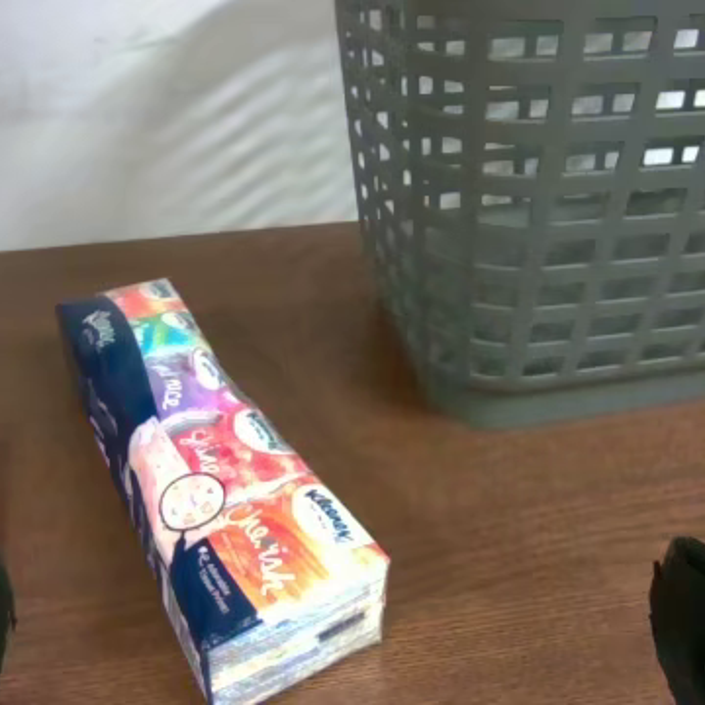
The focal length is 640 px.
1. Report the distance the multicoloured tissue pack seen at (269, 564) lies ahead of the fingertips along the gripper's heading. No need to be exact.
Around 10 centimeters.
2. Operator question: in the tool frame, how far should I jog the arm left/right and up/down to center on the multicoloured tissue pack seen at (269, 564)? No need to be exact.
Left by 3 centimeters and down by 10 centimeters.
